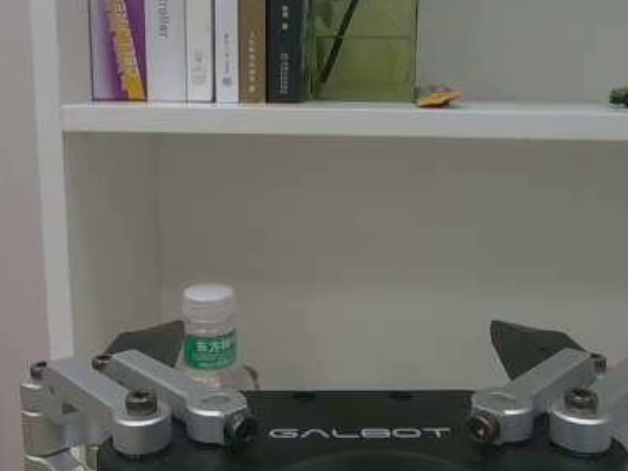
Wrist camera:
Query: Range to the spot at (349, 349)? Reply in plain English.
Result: Around 28.9 in.
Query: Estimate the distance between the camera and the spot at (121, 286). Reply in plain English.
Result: The camera is 23.0 in from the spot at (121, 286).
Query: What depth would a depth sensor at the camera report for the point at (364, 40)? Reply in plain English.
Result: It's roughly 20.8 in from the lens.
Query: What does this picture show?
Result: A robot gripper is in front of a white shelf that holds a clear bottle with a white cap, with books on the level above.
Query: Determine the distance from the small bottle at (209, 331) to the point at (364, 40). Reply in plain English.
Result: 10.3 in or so.
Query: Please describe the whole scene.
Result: A white shelving unit fills the view, with a row of books, a green glass container and a small orange item on the upper shelf. Below, a clear bottle with a white cap and a green label stands toward the left. A black and silver gripper marked GALBOT is along the bottom edge.
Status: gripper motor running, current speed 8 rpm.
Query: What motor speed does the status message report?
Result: The reported motor speed is 8 rpm.
